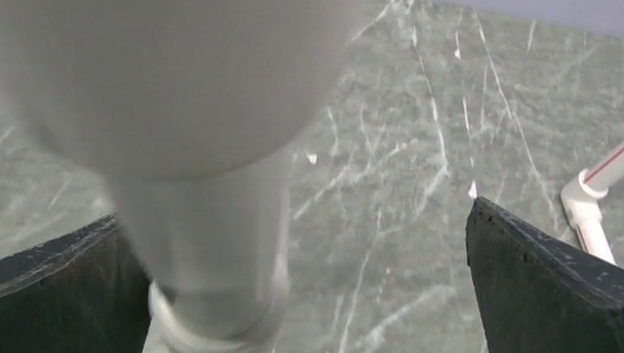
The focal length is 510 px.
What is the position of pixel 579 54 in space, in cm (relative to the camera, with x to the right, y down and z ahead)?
(37.0, -16.8, 67.1)

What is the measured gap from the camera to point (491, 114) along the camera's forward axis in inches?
23.43

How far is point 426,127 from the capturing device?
1.870 ft

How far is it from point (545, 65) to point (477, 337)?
38.0 centimetres

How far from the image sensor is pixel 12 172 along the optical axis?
46.8 centimetres

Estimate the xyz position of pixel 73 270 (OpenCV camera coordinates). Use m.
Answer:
(-0.044, 0.017, 0.097)

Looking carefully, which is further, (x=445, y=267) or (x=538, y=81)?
(x=538, y=81)

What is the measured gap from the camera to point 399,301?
475 millimetres

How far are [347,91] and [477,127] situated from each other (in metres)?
0.158

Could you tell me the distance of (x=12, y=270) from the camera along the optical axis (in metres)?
0.092

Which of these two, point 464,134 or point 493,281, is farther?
point 464,134

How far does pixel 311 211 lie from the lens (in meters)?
0.501

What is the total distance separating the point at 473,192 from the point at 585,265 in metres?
0.467

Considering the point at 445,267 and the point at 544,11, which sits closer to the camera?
the point at 445,267

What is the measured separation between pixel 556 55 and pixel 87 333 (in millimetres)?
701

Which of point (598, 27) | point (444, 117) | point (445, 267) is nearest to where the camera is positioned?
point (445, 267)

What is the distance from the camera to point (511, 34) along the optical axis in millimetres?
664

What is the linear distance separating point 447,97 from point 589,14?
0.275 m

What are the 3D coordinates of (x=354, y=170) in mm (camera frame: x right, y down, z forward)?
(45, -7, 529)

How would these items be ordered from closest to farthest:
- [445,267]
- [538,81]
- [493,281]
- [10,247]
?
1. [493,281]
2. [10,247]
3. [445,267]
4. [538,81]

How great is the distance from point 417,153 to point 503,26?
0.853 feet

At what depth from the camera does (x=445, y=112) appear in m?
0.584

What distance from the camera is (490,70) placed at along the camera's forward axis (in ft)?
2.060
